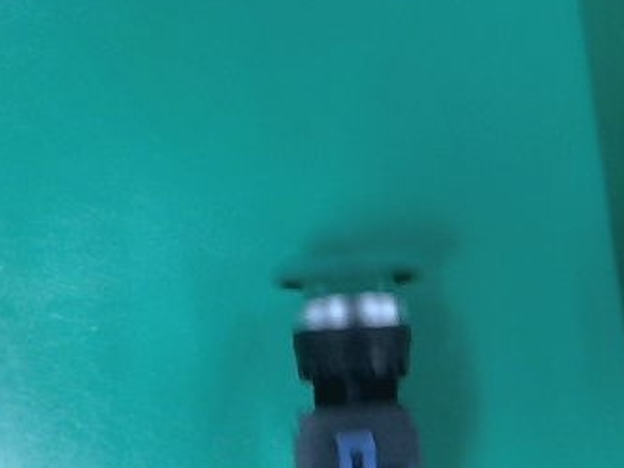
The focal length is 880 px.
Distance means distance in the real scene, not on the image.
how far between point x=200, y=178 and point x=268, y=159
1.9 cm or so.

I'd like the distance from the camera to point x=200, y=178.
Around 24.2 cm.

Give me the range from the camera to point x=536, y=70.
It's 24.4 cm away.

